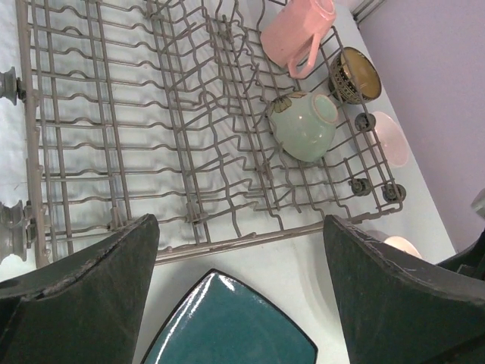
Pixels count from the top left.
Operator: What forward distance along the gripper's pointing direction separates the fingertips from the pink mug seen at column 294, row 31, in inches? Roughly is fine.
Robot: 17 in
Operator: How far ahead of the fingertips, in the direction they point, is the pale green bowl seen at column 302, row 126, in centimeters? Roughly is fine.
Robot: 29 cm
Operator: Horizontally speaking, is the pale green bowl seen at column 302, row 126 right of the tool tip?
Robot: Yep
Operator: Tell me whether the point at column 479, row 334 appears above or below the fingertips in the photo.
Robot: Below
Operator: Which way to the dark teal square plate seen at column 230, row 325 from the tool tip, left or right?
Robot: Left
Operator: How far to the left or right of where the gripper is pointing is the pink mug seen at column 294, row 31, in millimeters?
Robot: Right 84 mm
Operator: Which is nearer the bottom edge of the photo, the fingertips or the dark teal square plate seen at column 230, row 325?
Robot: The dark teal square plate seen at column 230, row 325
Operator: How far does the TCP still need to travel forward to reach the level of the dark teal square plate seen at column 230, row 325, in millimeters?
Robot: 20 mm
